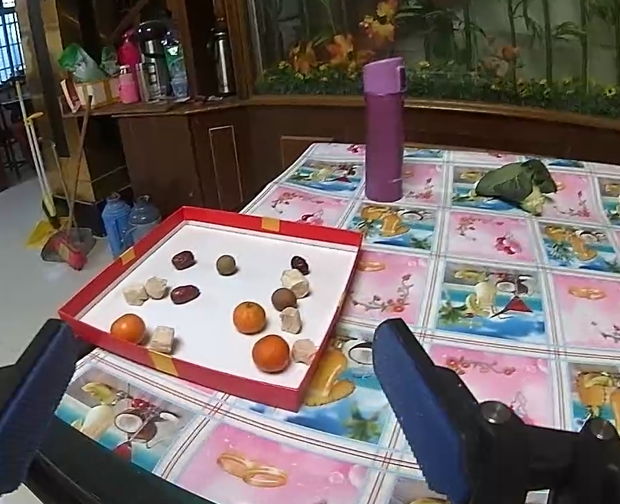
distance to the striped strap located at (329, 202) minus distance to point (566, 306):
Can't see any striped strap
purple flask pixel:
(384, 131)
